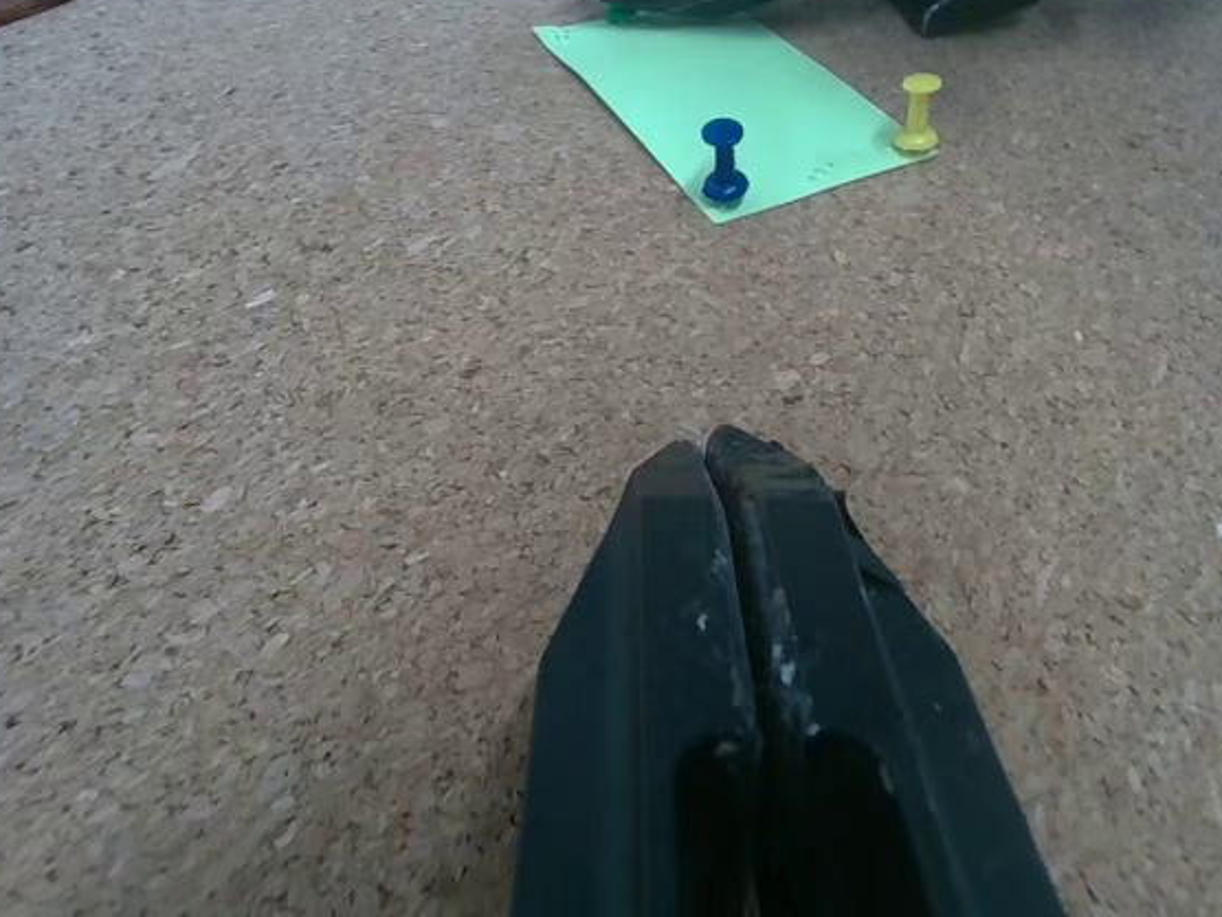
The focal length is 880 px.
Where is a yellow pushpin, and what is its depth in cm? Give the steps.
Position in the image: (915, 137)
Endpoints: (914, 153), (920, 74)
Apparent size = sqrt((920 - 914)^2 + (153 - 74)^2) = 79 px
True size: about 1.4 cm
Distance from the camera = focal length * true size / apparent size = 880 * 1.4 / 79 = 15.6 cm
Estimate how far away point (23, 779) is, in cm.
8.2
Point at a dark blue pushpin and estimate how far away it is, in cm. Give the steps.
Position in the image: (724, 185)
Endpoints: (723, 119), (727, 205)
Apparent size = sqrt((727 - 723)^2 + (205 - 119)^2) = 86 px
True size: about 1.4 cm
Distance from the camera = focal length * true size / apparent size = 880 * 1.4 / 86 = 14.3 cm
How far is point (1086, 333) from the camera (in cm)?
13.0
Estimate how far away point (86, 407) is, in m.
0.112
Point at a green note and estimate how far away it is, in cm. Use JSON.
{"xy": [667, 75], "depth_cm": 17.8}
